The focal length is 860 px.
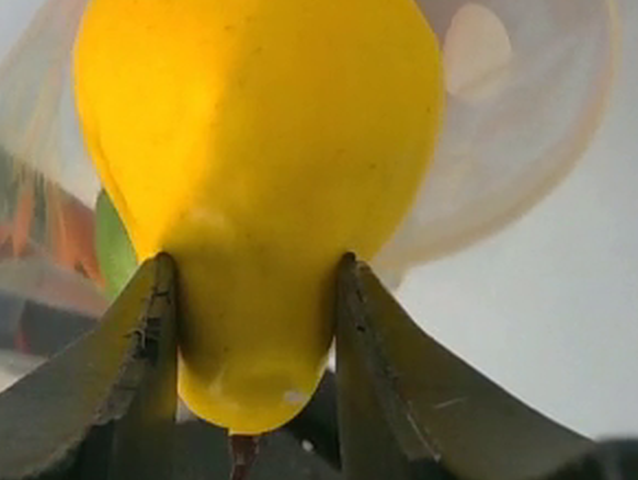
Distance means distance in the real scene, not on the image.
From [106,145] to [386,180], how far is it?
0.048m

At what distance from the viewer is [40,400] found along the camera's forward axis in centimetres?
8.7

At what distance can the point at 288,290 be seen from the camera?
13.5cm

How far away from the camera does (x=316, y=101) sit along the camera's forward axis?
0.434 feet

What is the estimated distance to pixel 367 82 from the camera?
136 mm

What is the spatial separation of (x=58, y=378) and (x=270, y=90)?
5.7 centimetres

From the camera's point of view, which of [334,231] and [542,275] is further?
[542,275]

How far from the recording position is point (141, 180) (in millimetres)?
137

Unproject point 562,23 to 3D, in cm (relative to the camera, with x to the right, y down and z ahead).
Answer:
(8.6, -7.7, 30.5)

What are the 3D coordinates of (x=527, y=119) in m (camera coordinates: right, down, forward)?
(0.076, -0.045, 0.317)

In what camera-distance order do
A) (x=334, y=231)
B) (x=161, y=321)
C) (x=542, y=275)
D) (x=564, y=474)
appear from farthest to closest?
(x=542, y=275) → (x=334, y=231) → (x=161, y=321) → (x=564, y=474)

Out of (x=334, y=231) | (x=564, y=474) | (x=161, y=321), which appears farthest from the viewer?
(x=334, y=231)

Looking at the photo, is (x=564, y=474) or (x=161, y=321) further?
(x=161, y=321)

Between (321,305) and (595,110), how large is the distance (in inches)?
7.82

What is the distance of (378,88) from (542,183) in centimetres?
19.3

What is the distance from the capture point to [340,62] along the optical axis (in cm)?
13.4

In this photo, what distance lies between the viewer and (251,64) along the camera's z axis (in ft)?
0.427

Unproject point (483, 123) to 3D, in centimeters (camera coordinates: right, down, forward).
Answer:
(6.1, -4.4, 32.5)

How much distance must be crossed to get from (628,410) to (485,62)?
13.9 cm

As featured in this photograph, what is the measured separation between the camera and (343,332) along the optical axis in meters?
0.125

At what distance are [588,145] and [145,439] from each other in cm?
25.4

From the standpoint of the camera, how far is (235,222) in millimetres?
132

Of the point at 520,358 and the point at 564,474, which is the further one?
the point at 520,358
